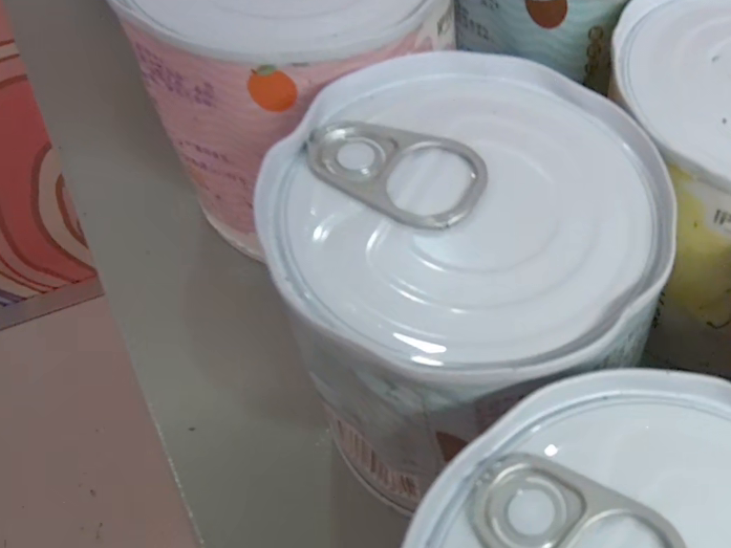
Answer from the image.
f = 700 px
Measure the spot at pixel [474, 455] to the spot at pixel [134, 362], straight line. Give it in inches. Leave out the unit. -> 4.7
How far off is the spot at pixel [324, 435] from whoever took this picture? Give it in inches. Leave out the unit. -> 7.1
From this vantage point, how far off is the spot at pixel [199, 409]? Give it in inches. Leave out the unit. -> 7.5
I want to know how far the spot at pixel [134, 362] is from the camera. Give it in inches. Leave out the unit. -> 7.9
Please give distance of the spot at pixel [199, 409] from the spot at pixel [715, 531]. Give it in inches. Leave out the unit. -> 5.2
camera to the spot at pixel [715, 531] distance pls
Give it in inches. Leave out the unit. -> 3.4
